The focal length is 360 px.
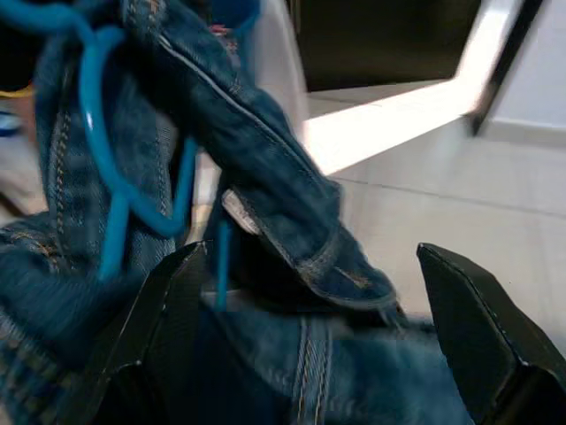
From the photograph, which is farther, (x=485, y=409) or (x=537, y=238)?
(x=537, y=238)

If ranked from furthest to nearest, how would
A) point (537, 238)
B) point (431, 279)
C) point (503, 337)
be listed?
1. point (537, 238)
2. point (431, 279)
3. point (503, 337)

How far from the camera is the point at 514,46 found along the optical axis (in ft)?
3.276

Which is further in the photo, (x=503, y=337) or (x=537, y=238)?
(x=537, y=238)

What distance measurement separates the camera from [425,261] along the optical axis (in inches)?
4.20

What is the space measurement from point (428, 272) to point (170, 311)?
72 mm

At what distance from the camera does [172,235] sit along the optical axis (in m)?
0.119

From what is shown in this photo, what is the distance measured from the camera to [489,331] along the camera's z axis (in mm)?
74

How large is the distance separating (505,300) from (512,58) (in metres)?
1.177

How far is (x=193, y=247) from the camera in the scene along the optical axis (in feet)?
0.341

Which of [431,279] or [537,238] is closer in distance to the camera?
[431,279]

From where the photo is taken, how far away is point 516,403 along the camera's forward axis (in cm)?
6.9

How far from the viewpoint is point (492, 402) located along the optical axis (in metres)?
0.073

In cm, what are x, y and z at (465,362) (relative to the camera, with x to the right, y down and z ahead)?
(4.2, 3.5, 8.1)

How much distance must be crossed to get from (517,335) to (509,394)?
1.1cm

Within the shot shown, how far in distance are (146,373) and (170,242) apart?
59 millimetres

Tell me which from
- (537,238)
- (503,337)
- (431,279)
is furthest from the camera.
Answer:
(537,238)

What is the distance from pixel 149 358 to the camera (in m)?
0.068

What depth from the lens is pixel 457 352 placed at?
0.279 feet

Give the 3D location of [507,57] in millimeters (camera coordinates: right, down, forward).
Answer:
(636, -422, 1013)

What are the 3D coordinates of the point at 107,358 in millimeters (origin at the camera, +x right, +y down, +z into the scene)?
(-33, 28, 67)

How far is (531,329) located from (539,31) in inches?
47.72
